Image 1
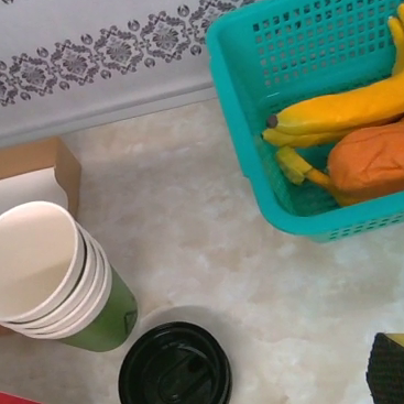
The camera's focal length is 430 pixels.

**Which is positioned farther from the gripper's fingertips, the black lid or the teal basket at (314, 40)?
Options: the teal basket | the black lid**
the teal basket

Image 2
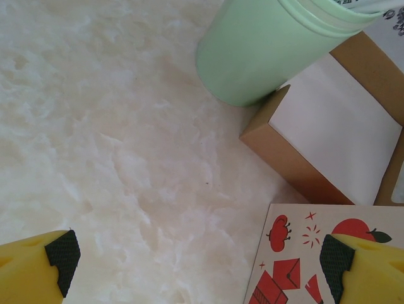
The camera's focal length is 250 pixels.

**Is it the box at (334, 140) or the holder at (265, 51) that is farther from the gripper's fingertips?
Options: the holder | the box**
the box

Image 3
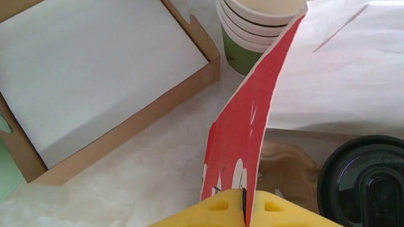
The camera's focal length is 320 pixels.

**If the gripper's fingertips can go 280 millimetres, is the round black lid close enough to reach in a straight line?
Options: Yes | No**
Yes

